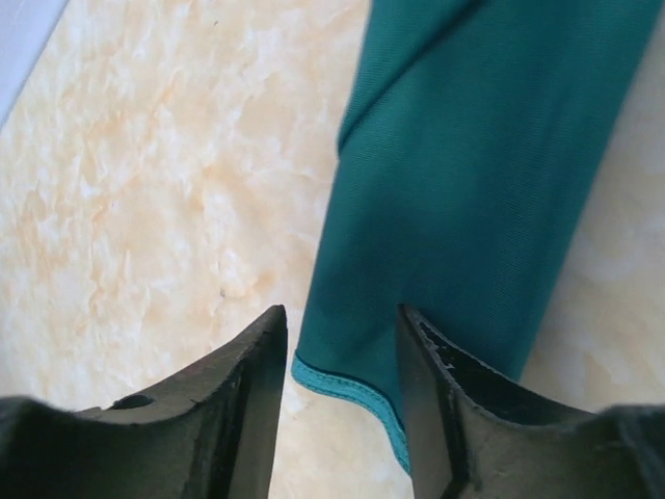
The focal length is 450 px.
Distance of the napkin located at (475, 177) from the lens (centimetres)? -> approximately 12.3 cm
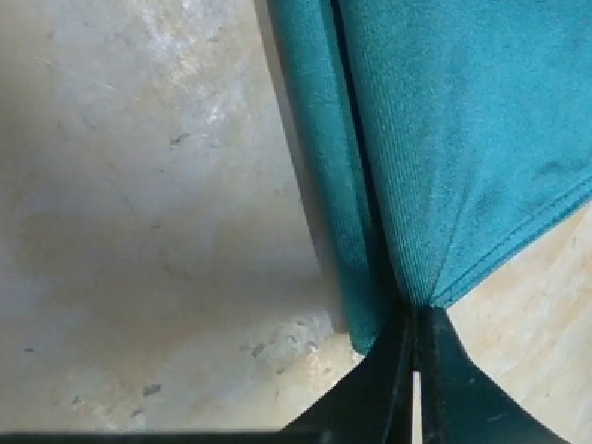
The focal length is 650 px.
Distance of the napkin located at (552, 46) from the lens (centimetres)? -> approximately 14.5 cm
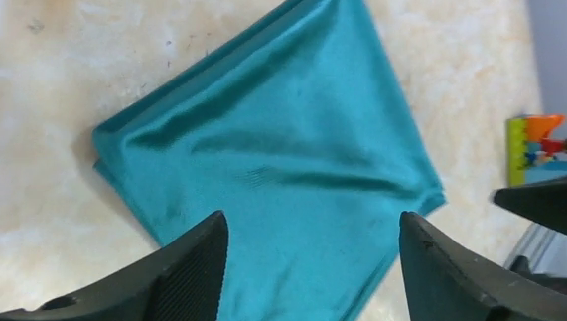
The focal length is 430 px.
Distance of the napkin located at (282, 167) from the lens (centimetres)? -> approximately 31.1 cm
